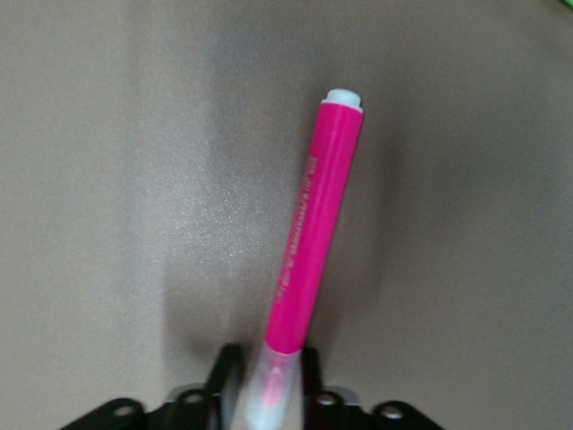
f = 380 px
**Question:** What's the depth to pixel x=251, y=119, in millimetres? Roughly is fine. Number only.
**Answer:** 140

**Question:** Estimate how far from the lens the pink marker at x=313, y=230 is. Measure in millimetres. Roughly is fine. Number only.
**Answer:** 130

**Question:** How far into the scene is pixel x=167, y=237, counting from the camera, in millimetres? Roughly is fine. Number only.
**Answer:** 147

**Question:** Depth estimate for pixel x=518, y=41, please. Measure in millimetres. Roughly is fine. Number only.
**Answer:** 133

**Question:** What's the distance from my viewpoint to pixel x=305, y=213, in millimetres? Roughly is fine. Number only.
**Answer:** 131

**Question:** what depth is pixel x=157, y=273 at
Measure in millimetres. Roughly is fine. Number only.
**Answer:** 149

**Question:** From the camera, how far is pixel x=409, y=141, in millimetres? Roughly is fine. Number only.
**Answer:** 138

**Question:** Please tell me the depth of pixel x=523, y=28 as seen from the camera. Measure in millimetres. Roughly is fine. Number only.
**Answer:** 132

